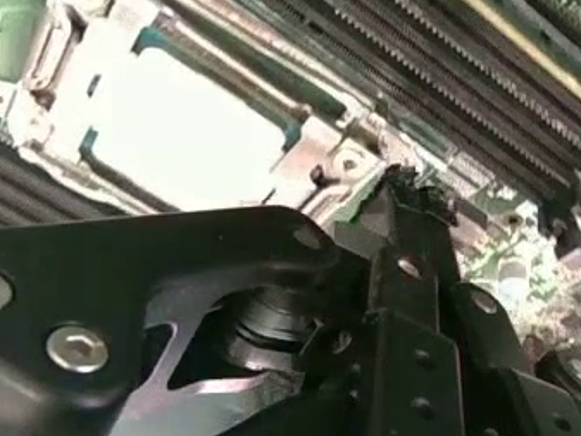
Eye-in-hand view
farther item, the surface at [457, 383] vs the surface at [471, 126] = the surface at [471, 126]
the surface at [447, 12] camera distance = 5.4 inches
camera-nearest of the surface at [192, 218] and the surface at [424, 392] = the surface at [424, 392]
depth at the surface at [149, 378] = 3.6 inches
the surface at [161, 255] depth (from camera) = 3.6 inches
est. distance the surface at [447, 12] to the surface at [457, 383] = 3.2 inches
